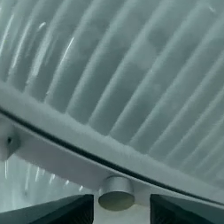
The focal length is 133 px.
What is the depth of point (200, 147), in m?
0.11
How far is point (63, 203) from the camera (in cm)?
7.6
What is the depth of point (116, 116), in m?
0.09
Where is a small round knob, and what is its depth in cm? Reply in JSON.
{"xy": [117, 195], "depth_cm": 9.5}
